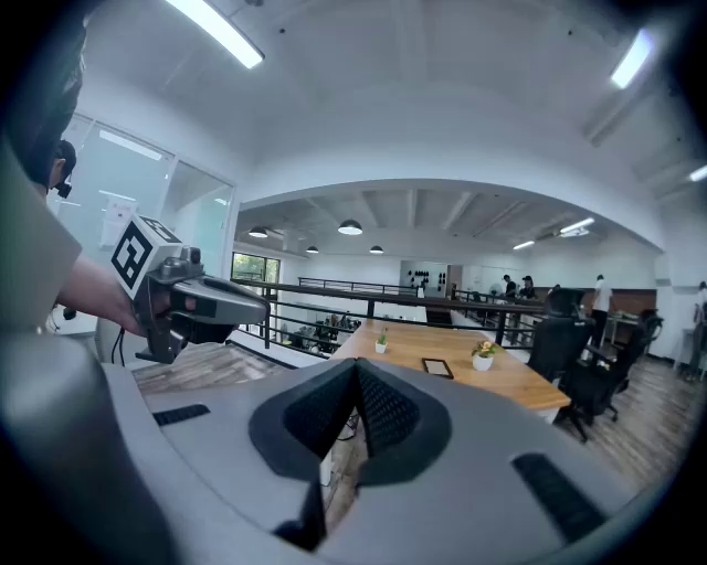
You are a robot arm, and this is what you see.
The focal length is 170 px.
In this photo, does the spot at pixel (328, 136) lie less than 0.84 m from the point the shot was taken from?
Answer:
no
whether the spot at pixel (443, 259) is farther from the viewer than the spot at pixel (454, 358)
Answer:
yes
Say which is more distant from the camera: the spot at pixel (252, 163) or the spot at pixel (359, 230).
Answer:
The spot at pixel (359, 230) sits farther back.
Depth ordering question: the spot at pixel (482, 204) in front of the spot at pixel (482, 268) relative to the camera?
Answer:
yes
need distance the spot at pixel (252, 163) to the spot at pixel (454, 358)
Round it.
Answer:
~3.3 m
